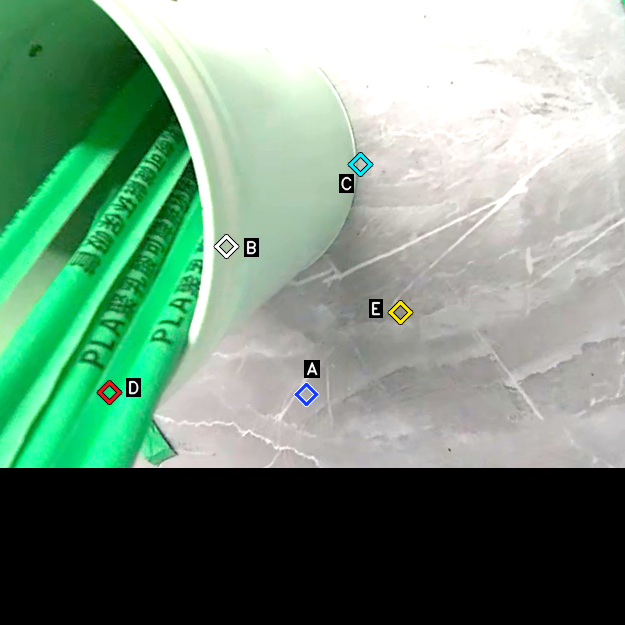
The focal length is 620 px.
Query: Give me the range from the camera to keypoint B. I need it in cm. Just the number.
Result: 12.9
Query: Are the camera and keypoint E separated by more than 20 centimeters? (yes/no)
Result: yes
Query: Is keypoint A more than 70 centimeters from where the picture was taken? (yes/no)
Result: no
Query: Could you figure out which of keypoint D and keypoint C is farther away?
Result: keypoint C
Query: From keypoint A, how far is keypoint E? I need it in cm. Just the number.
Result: 6.2
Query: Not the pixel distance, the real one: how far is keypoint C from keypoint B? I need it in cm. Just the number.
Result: 15.7
